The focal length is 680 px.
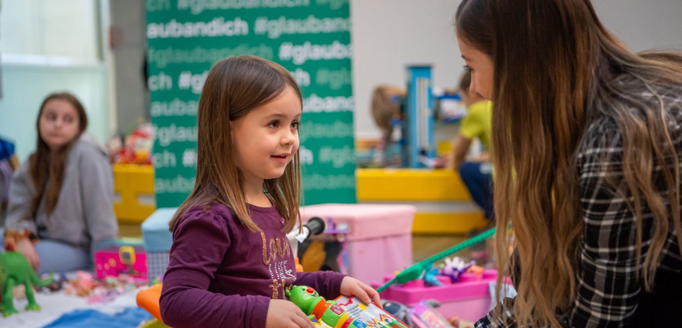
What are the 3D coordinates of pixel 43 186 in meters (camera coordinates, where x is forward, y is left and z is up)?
(3.26, 1.42, -0.11)

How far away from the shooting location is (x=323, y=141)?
314cm

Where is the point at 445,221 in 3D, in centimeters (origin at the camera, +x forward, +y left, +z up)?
(439, -67, -37)

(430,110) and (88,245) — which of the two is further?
(430,110)

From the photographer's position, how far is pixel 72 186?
10.4ft

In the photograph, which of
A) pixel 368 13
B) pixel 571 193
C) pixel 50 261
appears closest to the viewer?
pixel 571 193

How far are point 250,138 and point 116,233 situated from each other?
2139mm

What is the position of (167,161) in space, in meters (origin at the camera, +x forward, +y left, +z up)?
(3.21, 0.82, 0.01)

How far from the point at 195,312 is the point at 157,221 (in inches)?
57.0

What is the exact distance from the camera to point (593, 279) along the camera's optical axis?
3.67 feet

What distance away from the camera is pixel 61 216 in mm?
3174

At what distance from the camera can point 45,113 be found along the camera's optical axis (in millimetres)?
3203

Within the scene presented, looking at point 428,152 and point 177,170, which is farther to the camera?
point 428,152

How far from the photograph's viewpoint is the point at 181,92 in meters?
3.19

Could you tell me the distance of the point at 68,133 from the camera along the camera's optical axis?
322cm

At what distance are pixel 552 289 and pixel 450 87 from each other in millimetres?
5828

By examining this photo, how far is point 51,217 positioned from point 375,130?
14.4 feet

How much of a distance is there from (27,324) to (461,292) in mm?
1584

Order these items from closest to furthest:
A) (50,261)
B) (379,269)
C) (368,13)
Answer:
(379,269), (50,261), (368,13)

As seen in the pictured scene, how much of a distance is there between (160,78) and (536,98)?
2.38 m

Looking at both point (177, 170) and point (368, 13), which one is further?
point (368, 13)

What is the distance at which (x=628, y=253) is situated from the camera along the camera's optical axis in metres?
1.09

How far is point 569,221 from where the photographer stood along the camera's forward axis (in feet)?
3.81
